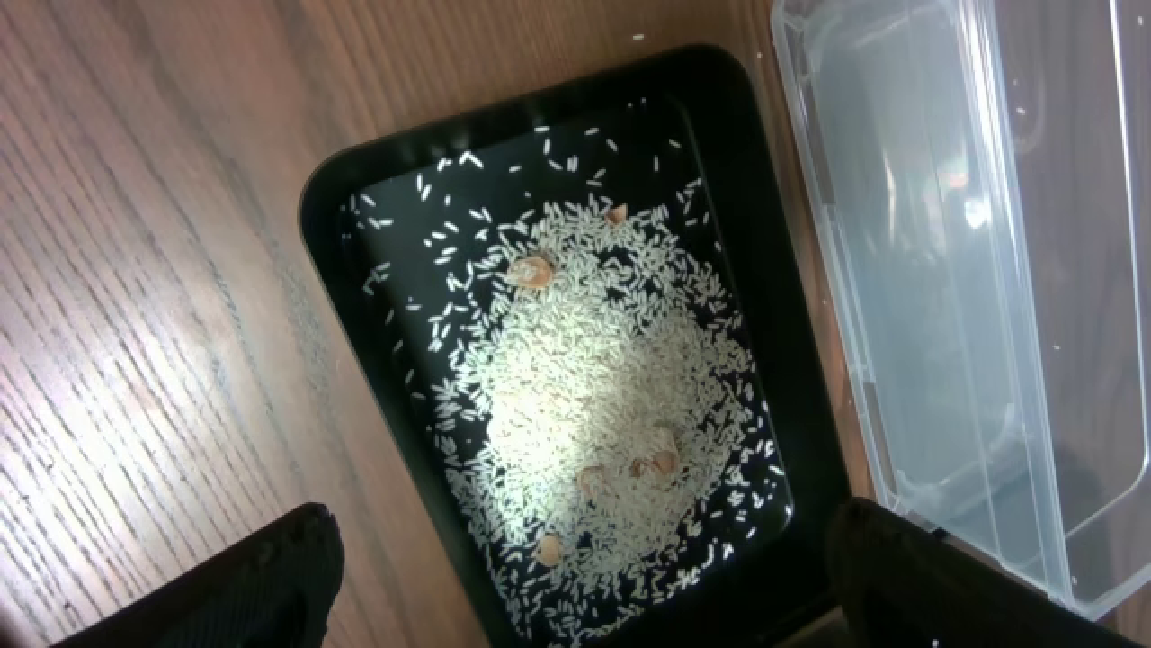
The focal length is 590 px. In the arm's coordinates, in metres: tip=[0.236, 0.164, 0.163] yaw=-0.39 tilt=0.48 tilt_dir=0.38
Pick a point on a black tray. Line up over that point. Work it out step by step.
Black tray: pixel (342, 198)
Where the gripper would land: (441, 352)
Gap right in the picture: about -0.038 m
Gap up in the picture: about 0.064 m
Picture right, in the arm's axes = (cos(yaw), sin(yaw)) = (cos(-0.39), sin(-0.39)) = (0.925, -0.380)
Picture up, in the arm's axes = (-sin(yaw), cos(yaw)) = (0.380, 0.925)
Move = gap right * picture right + gap up * picture up = -0.038 * (0.925, -0.380) + 0.064 * (0.380, 0.925) = (-0.011, 0.074) m
Goal = tip + move = (0.236, 0.164) + (-0.011, 0.074) = (0.225, 0.238) m
Length of the move = sqrt((-0.011)^2 + 0.074^2) = 0.075 m
Lined up before the move (within 0.02 m)? 0.075 >= 0.02, so no
